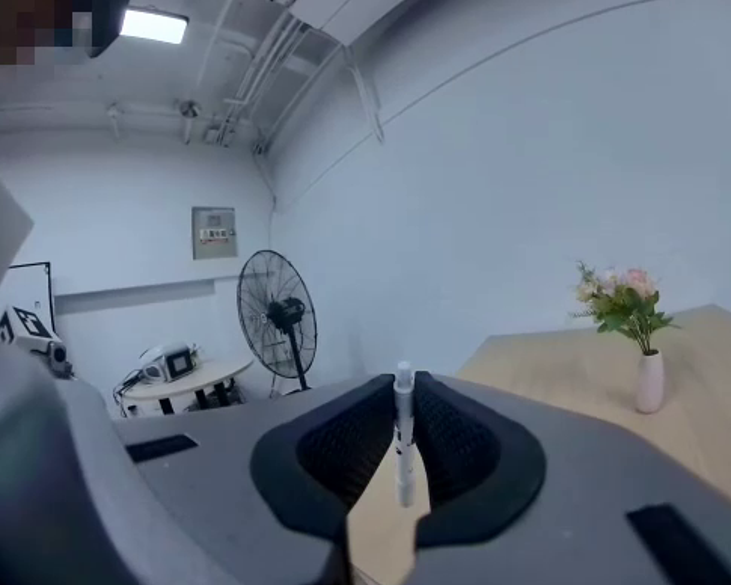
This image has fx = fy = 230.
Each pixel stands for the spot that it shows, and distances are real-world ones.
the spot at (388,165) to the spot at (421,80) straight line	58 cm.
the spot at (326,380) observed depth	226 cm.
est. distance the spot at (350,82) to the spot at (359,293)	174 cm.
